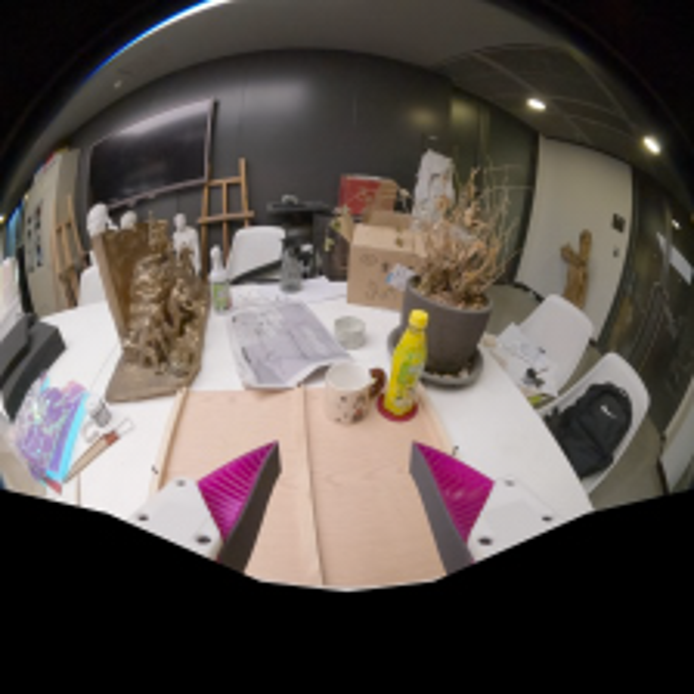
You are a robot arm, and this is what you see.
The surface at (549, 218) is how far from the camera? Measure in feet. Number only.
8.9
From this vantage point, how far off is the surface at (407, 534)? Measure in feet. Number only.
1.1
If I'm looking through this camera, how far away is the surface at (512, 230)? Measure in feet. Number only.
10.2
Need the closer of the surface at (305, 240) and the surface at (506, 512) to the camera.
surface at (506, 512)
camera to the surface at (314, 491) distance pls
Measure in feet. Number only.
1.3
